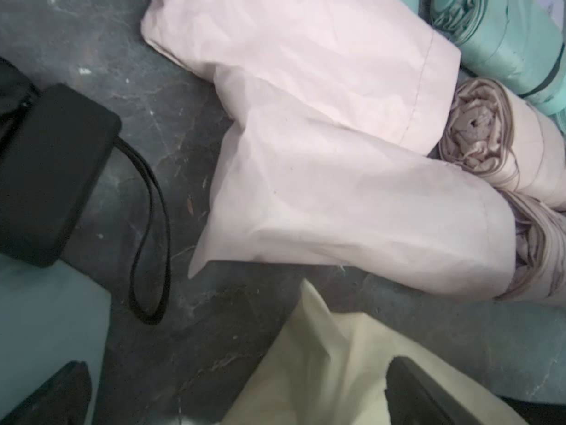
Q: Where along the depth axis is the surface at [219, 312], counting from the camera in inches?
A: 5.3 inches
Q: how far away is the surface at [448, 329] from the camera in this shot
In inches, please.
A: 8.7 inches
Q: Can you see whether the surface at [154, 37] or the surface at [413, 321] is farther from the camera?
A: The surface at [413, 321]
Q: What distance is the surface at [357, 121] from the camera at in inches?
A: 6.9 inches
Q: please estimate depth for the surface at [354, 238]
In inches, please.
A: 4.9 inches
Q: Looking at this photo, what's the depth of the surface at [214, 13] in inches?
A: 5.0 inches
